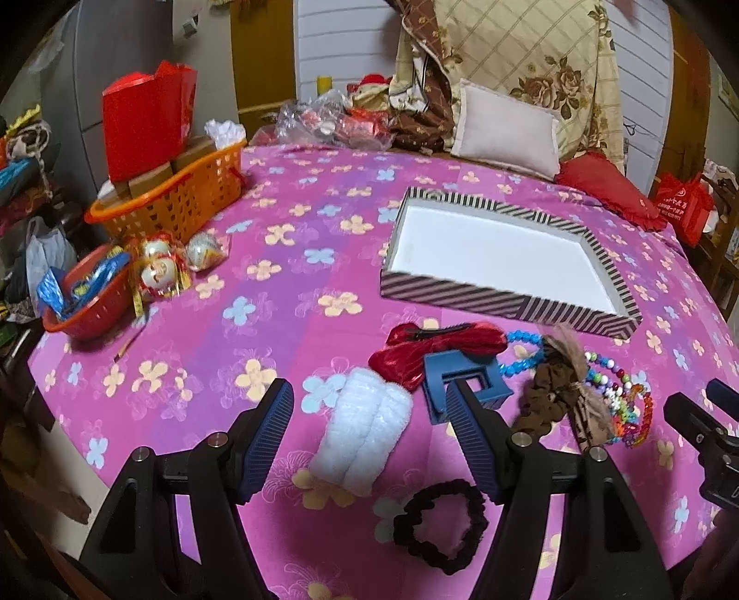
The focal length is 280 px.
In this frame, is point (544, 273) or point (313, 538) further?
point (544, 273)

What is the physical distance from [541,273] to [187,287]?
464 mm

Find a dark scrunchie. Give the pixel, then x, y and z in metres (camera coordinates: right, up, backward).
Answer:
(441, 526), at (0.048, -0.145, -0.145)

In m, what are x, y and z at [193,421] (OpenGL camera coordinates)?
(-0.149, -0.094, -0.193)

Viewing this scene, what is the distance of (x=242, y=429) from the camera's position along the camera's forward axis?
0.252 feet

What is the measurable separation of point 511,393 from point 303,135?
852 millimetres

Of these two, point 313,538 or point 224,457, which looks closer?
point 224,457

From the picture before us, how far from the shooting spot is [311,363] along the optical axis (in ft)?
0.787

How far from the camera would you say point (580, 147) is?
743mm

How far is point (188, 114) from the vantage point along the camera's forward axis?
0.326m

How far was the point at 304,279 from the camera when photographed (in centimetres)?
31.8

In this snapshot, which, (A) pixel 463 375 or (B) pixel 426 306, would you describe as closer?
(A) pixel 463 375

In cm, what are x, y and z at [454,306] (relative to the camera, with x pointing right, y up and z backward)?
(8.6, 0.3, -28.1)

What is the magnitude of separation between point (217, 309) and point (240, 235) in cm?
15.0

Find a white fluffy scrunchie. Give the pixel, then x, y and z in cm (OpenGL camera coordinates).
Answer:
(365, 429), at (-0.3, -7.2, -15.9)

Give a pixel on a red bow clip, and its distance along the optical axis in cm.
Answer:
(430, 349), 21.8 cm

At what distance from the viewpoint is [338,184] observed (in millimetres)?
519

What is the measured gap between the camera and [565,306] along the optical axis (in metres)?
0.241

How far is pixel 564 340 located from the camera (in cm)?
18.7

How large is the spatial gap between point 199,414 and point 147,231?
294mm
